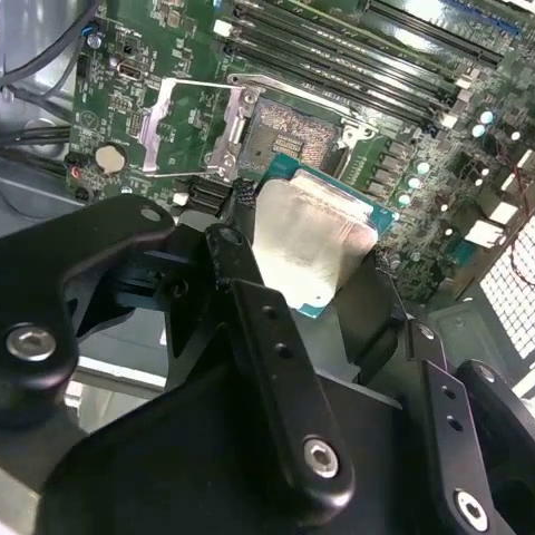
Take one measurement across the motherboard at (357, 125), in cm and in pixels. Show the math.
True size ≈ 29.6 cm
Edges: (94, 39), (530, 182)
Size in the image = sqrt((530 - 94)^2 + (182 - 39)^2) = 459 px
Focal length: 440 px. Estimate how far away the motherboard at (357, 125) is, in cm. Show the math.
Distance from the camera = focal length * true size / size in the image = 440 * 29.6 / 459 = 28.4 cm
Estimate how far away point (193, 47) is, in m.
0.269
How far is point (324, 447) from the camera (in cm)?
6.4
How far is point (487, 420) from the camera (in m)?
0.102
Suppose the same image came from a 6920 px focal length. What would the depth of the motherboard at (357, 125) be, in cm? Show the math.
Distance from the camera = focal length * true size / size in the image = 6920 * 29.6 / 459 = 446.3 cm
